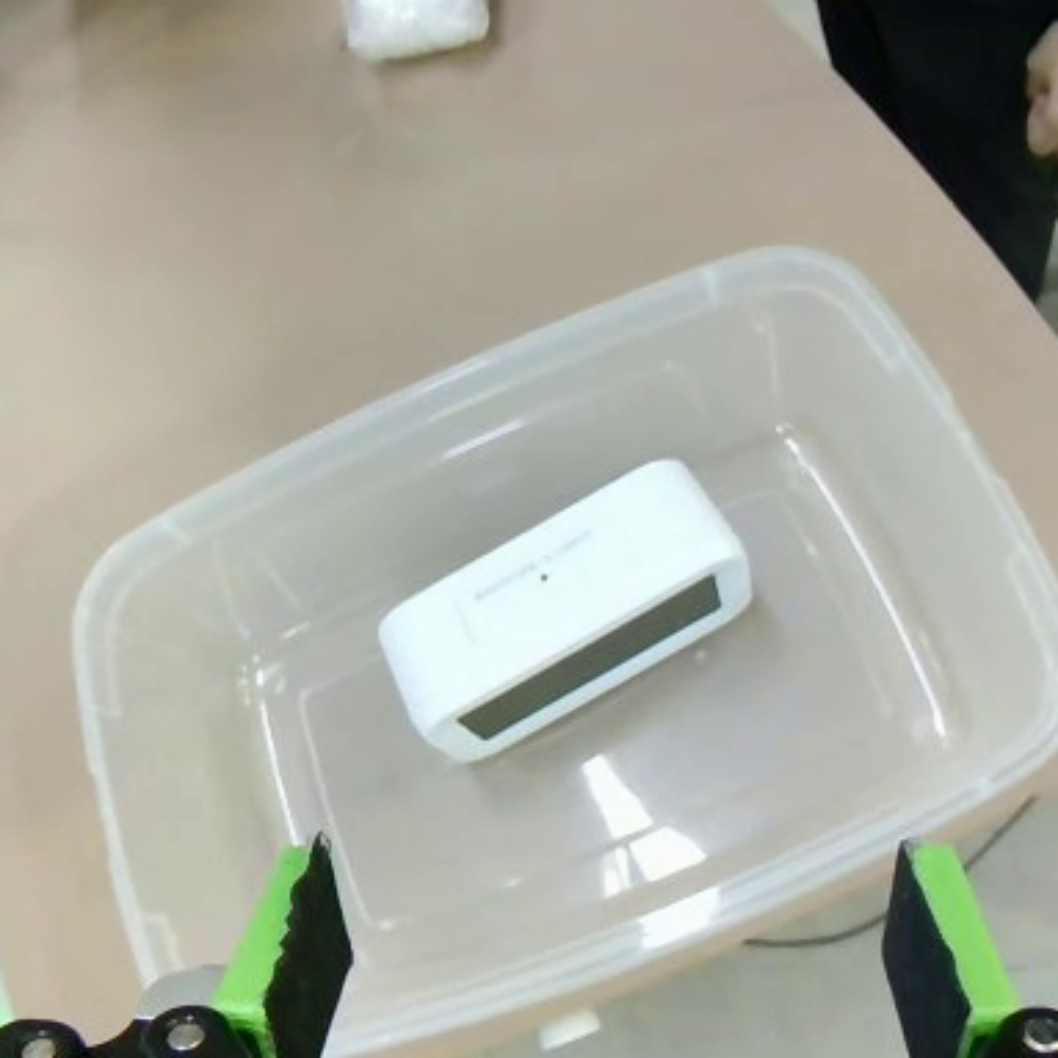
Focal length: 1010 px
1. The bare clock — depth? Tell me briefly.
The bare clock is at a depth of 351 millimetres.
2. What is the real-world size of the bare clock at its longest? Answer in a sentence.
The real-world length of the bare clock comes to approximately 133 millimetres.
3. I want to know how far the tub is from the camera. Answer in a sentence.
The distance from the camera to the tub comes out to 382 millimetres.
